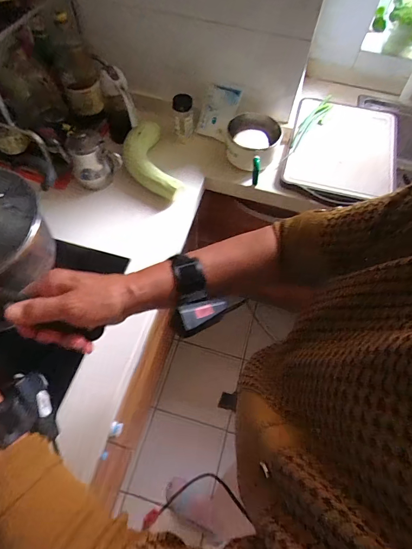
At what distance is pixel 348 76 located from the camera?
1205 millimetres

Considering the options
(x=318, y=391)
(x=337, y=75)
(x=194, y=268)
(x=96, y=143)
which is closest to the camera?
(x=318, y=391)

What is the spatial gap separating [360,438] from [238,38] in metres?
1.009

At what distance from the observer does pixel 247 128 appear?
0.949 metres

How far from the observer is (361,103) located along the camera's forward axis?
1123 mm

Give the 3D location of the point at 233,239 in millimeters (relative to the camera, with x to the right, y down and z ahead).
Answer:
(37, -47, 449)

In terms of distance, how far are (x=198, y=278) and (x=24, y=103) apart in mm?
753

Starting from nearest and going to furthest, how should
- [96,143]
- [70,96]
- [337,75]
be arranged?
[96,143] < [70,96] < [337,75]

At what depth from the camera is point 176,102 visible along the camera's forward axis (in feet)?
2.953

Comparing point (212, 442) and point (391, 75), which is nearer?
point (391, 75)

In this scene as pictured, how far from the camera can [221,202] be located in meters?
1.015

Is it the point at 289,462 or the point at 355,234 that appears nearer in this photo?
the point at 289,462

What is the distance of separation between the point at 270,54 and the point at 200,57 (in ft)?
0.677

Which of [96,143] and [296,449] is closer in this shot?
[296,449]

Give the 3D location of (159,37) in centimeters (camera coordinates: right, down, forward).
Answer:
(-13.3, -67.3, 95.4)

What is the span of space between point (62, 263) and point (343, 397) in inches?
26.30

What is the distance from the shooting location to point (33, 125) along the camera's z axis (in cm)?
87.2

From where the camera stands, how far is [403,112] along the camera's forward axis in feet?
3.640

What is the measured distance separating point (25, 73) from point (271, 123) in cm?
62.8

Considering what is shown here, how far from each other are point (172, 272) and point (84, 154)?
22.59 inches

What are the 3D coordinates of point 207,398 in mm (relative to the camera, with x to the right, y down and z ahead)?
(8, 506, 1375)

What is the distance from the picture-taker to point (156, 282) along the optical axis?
0.378 m

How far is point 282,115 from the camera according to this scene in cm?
98.9
